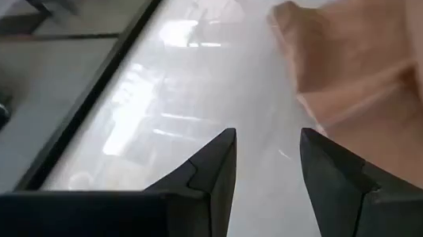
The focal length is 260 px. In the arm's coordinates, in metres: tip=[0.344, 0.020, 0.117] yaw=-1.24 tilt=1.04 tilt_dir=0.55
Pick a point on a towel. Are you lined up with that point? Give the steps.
Towel: pixel (373, 79)
Where the gripper would land if lowered straight down: (318, 210)
Offset right in the picture ~ 0.068 m
Offset up in the picture ~ 0.099 m
Picture right, in the arm's axes = (cos(yaw), sin(yaw)) = (cos(-1.24), sin(-1.24)) = (0.325, -0.946)
Picture up, in the arm's axes = (-sin(yaw), cos(yaw)) = (0.946, 0.325)
Move = offset right * picture right + offset up * picture up = 0.068 * (0.325, -0.946) + 0.099 * (0.946, 0.325) = (0.116, -0.032) m
Target = tip + move = (0.344, 0.020) + (0.116, -0.032) = (0.460, -0.012) m
Distance to move = sqrt(0.116**2 + (-0.032)**2) = 0.120 m
Lined up (within 0.02 m)? 0.120 >= 0.02, so no
